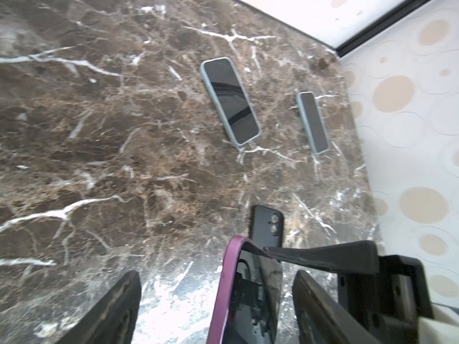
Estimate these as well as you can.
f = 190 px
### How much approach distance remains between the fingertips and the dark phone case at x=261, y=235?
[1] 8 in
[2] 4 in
1

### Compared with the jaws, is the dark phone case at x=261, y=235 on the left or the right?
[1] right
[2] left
1

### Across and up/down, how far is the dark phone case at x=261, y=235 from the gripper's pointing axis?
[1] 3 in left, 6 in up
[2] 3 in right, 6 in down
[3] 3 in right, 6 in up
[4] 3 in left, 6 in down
2

